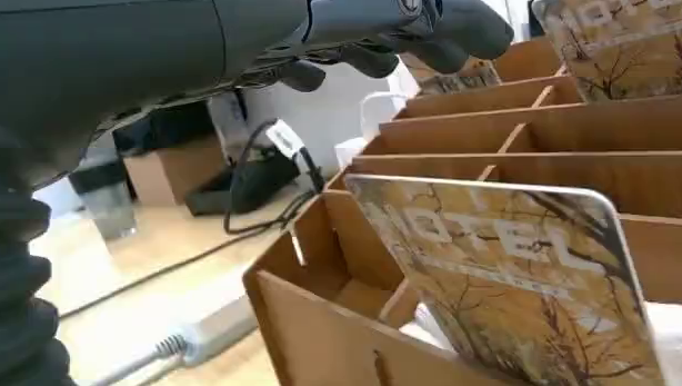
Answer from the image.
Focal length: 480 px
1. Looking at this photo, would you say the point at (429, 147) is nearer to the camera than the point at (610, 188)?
No
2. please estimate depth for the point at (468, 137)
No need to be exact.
Approximately 0.21 m
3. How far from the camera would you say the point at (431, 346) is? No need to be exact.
Approximately 0.12 m
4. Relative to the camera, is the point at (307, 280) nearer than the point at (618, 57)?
No
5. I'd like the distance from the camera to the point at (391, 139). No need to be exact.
Approximately 0.25 m
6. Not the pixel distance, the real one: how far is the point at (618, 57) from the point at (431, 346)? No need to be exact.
Approximately 0.10 m
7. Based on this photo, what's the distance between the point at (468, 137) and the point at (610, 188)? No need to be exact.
Approximately 0.08 m
